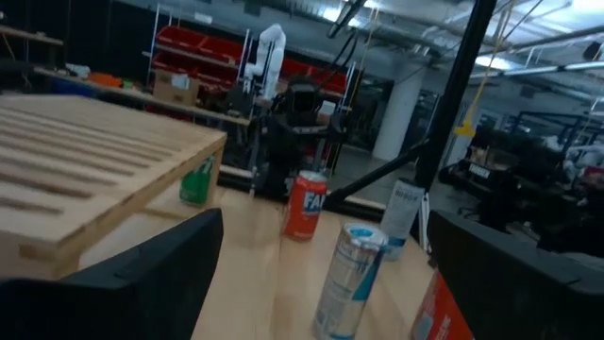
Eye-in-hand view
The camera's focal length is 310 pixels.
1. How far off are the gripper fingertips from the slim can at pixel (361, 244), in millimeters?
~222mm
